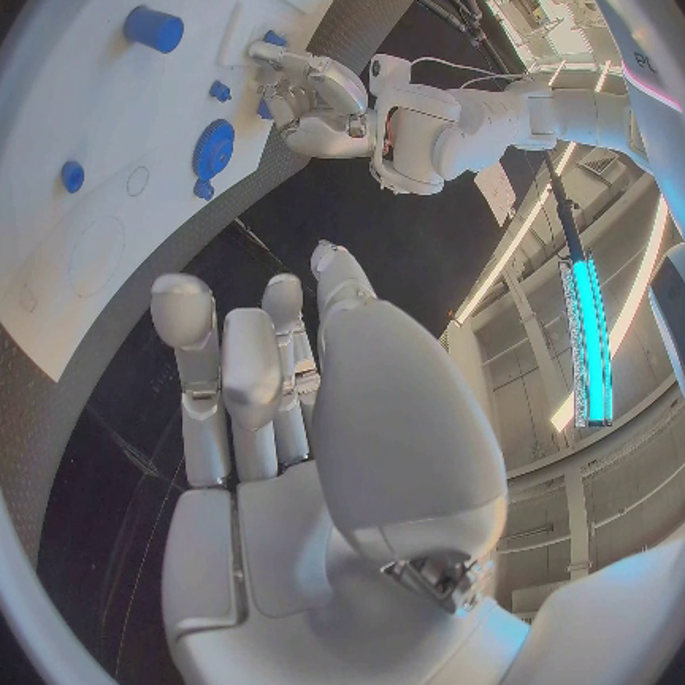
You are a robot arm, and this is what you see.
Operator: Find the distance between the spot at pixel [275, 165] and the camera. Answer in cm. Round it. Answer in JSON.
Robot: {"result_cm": 42}
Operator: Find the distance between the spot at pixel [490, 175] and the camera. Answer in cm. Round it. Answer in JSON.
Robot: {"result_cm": 83}
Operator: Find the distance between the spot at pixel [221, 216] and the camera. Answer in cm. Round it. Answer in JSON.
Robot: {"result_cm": 33}
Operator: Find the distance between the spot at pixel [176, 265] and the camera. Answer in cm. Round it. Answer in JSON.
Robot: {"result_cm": 27}
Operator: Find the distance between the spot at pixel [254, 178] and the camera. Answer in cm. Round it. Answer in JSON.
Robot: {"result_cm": 37}
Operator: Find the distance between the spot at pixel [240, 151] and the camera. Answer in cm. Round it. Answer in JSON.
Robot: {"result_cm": 25}
